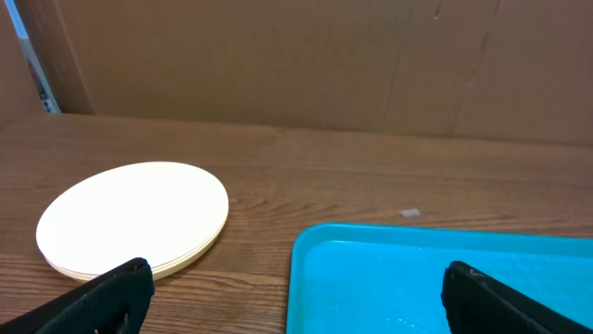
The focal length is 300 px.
gripper tip distance to the turquoise tray at pixel column 367, row 268: 235 millimeters
